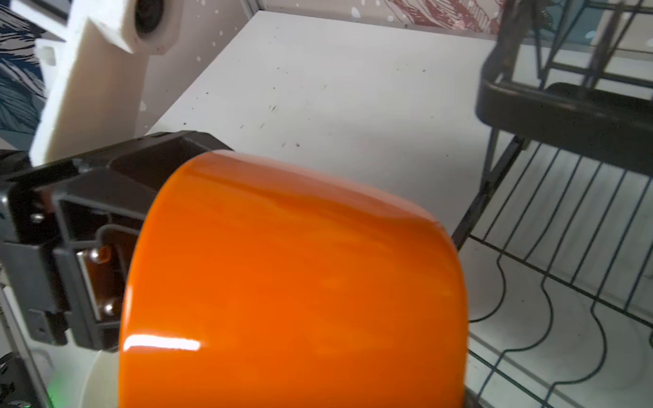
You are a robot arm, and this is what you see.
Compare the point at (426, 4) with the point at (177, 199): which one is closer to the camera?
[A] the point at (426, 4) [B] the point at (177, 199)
[B] the point at (177, 199)
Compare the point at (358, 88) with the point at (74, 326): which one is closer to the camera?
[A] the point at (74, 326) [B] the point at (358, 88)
[A] the point at (74, 326)
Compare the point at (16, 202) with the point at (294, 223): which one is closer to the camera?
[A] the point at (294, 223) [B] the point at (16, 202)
[A] the point at (294, 223)
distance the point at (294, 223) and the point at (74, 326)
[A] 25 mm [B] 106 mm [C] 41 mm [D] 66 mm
[B] 106 mm
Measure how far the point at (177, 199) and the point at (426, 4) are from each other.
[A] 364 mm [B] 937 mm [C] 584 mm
[C] 584 mm
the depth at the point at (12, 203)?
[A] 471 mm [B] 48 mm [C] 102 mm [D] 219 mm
[C] 102 mm
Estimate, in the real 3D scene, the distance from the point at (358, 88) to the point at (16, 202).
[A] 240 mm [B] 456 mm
[B] 456 mm
